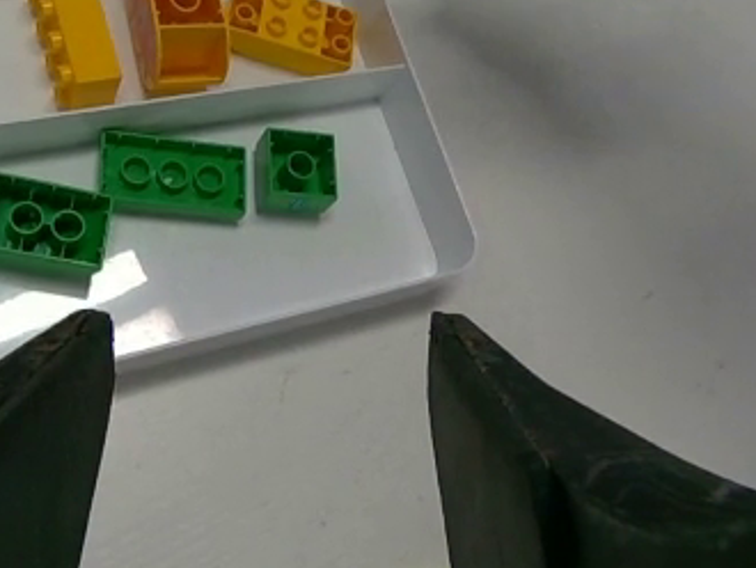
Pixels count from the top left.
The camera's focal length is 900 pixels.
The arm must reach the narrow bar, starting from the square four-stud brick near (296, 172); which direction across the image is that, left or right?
left
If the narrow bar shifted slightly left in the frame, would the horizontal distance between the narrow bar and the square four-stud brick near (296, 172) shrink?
no
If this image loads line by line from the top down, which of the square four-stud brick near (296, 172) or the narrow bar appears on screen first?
the narrow bar
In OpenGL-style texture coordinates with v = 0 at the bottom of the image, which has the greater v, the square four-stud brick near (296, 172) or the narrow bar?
the narrow bar
